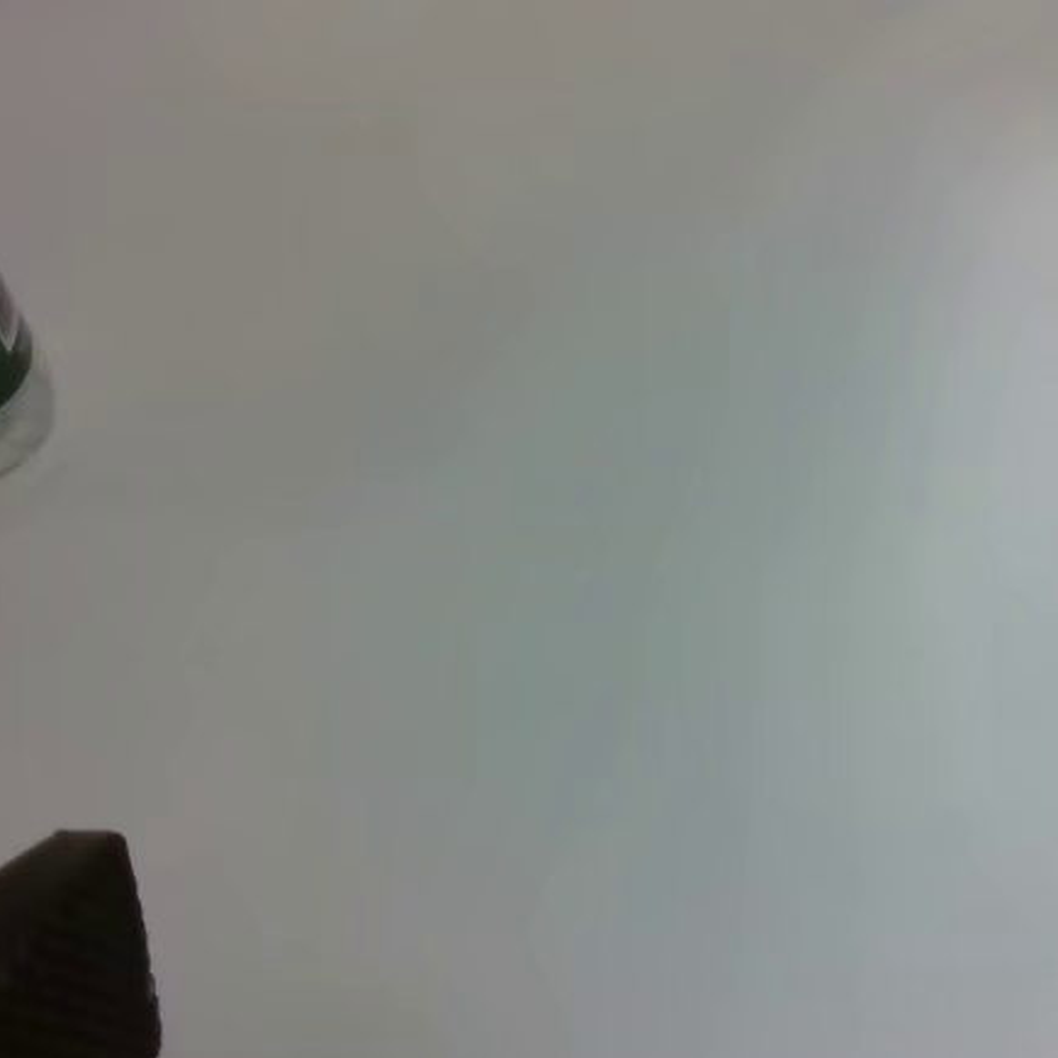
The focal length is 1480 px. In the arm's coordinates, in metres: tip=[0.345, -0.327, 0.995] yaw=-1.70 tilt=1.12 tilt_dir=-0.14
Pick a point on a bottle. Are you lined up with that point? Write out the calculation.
Bottle: at (3, 390)
Going straight down, the gripper lands: below the image
Gap right in the image ≈ -0.190 m
Gap up in the image ≈ 0.256 m
Image right, in the arm's axes = (cos(yaw), sin(yaw)) = (cos(-1.70), sin(-1.70)) = (-0.129, -0.992)
Image up, in the arm's axes = (-sin(yaw), cos(yaw)) = (0.992, -0.129)
Move = gap right · image right + gap up · image up = -0.190 · (-0.129, -0.992) + 0.256 · (0.992, -0.129) = (0.278, 0.155) m
Goal = tip + move = (0.345, -0.327) + (0.278, 0.155) = (0.623, -0.172) m
Distance to move = √(0.278² + 0.155²) = 0.318 m
Lined up (within 0.02 m)? 0.318 ≥ 0.02, so no
